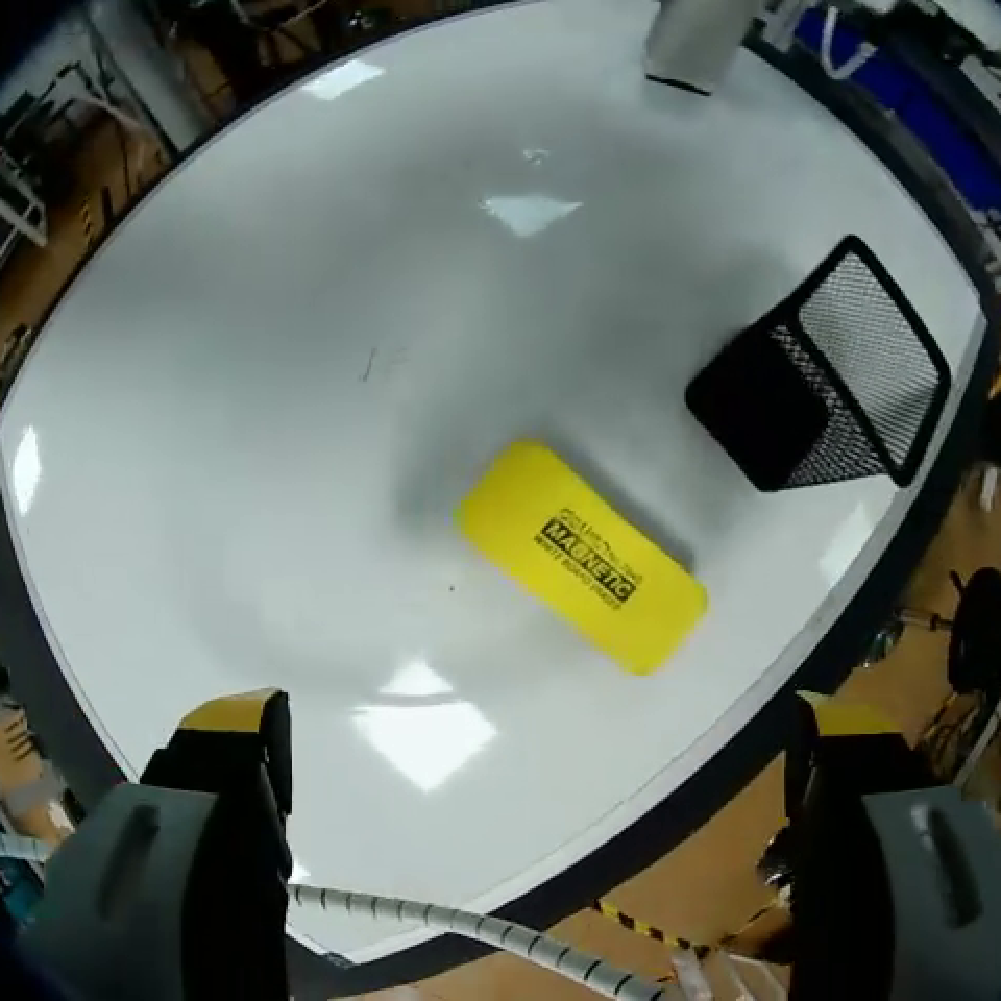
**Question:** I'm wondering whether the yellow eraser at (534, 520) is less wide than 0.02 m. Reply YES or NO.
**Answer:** NO.

